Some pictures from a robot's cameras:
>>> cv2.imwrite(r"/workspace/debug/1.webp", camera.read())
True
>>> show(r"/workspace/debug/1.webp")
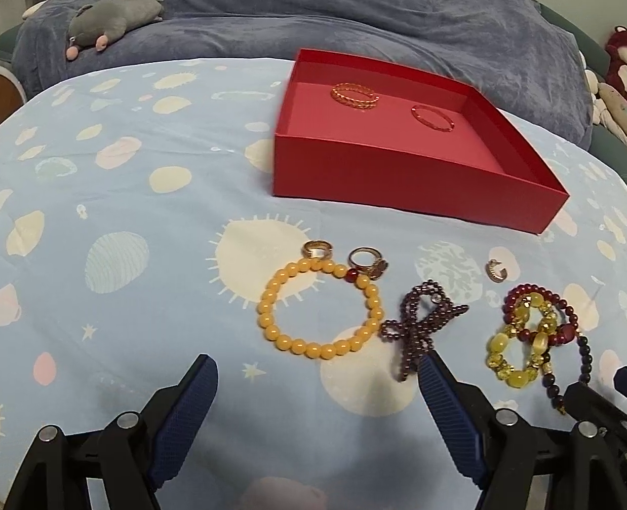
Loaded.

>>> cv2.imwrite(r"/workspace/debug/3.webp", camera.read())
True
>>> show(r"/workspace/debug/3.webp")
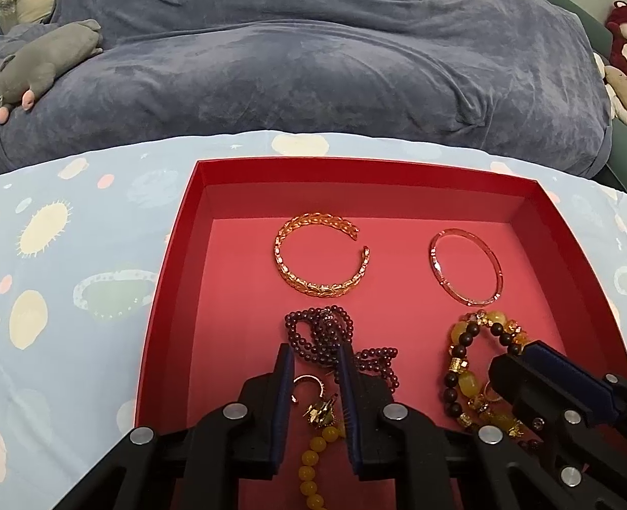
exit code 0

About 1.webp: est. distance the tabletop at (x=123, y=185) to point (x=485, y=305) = 27.6 cm.
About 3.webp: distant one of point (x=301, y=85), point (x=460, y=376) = Point (x=301, y=85).
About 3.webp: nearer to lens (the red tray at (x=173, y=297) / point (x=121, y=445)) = Point (x=121, y=445).
